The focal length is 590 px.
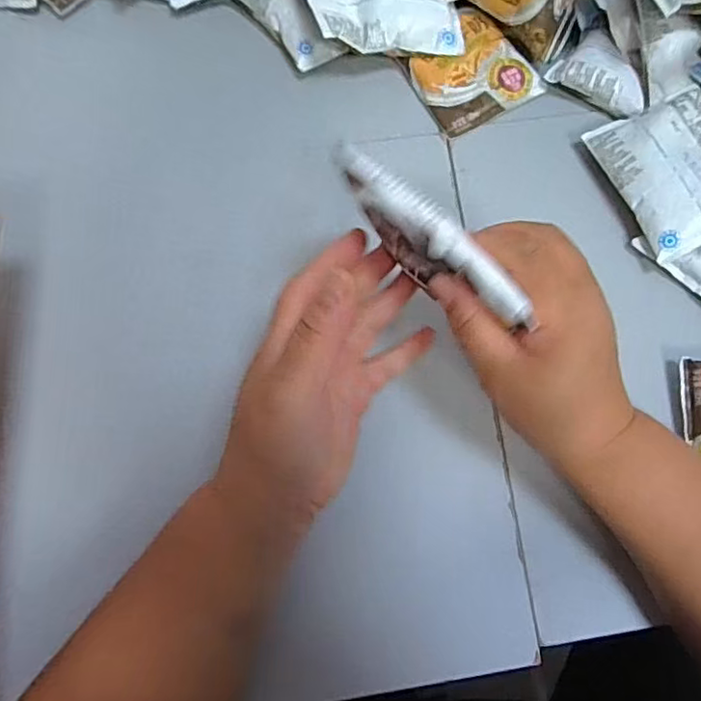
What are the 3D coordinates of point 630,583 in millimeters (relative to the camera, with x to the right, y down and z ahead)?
(172, 143, 328)

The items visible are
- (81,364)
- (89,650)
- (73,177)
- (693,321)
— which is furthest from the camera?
(73,177)

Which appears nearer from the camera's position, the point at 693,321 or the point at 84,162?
the point at 693,321

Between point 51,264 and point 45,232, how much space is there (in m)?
0.03

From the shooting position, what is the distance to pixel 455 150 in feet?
1.59

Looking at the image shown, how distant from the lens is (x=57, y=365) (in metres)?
0.47

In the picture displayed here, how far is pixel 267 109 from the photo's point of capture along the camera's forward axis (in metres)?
0.54

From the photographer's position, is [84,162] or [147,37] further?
[147,37]

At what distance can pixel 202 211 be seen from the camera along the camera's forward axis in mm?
515

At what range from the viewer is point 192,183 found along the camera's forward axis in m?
0.52

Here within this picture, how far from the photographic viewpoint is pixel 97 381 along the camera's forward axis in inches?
18.49

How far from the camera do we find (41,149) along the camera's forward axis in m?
0.56

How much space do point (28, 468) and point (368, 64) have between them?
40.5 cm

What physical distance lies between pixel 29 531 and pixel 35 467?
0.138 feet

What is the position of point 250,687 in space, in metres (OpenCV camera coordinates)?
(-0.048, 0.180, 0.328)

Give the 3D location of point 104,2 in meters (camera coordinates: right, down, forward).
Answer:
(-0.211, -0.317, 0.619)

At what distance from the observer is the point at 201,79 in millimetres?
564

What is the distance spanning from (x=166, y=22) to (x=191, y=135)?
0.14 meters

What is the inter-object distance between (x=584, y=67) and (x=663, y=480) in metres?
0.35

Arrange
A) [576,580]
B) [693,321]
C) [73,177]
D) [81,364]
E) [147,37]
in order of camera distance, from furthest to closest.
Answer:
[147,37]
[73,177]
[81,364]
[693,321]
[576,580]

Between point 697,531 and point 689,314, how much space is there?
0.18 metres

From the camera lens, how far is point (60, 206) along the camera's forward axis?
0.52 meters

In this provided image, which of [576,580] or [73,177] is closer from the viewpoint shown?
[576,580]
